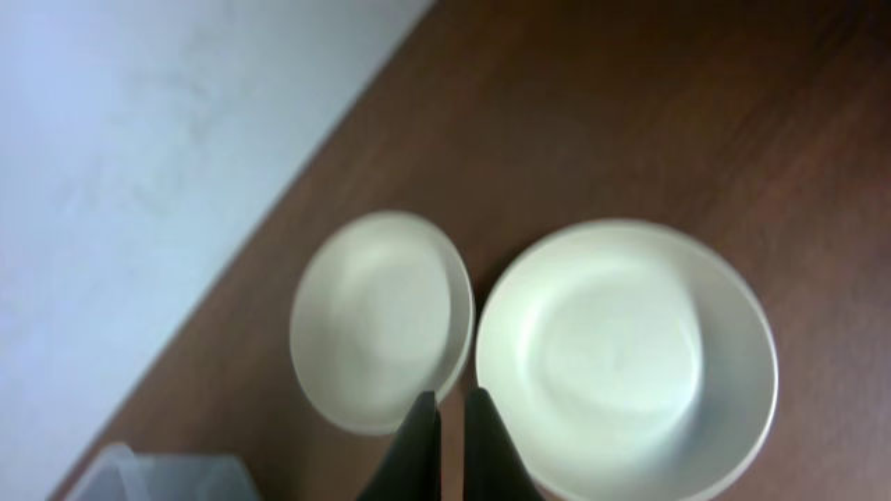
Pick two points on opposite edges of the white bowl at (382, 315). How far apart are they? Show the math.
Physical size ≈ 21.1 cm
Opposite edges: (382, 212), (382, 433)
Size in the image = 433 - 212 = 221 px
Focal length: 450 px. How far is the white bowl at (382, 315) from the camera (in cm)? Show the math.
Distance = focal length × physical size / size in the image = 450 × 21.1 / 221 = 43.0 cm
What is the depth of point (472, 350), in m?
0.422
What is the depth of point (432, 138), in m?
0.513
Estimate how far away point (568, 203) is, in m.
0.418
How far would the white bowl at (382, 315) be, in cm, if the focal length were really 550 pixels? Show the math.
Distance = focal length × physical size / size in the image = 550 × 21.1 / 221 = 52.5 cm
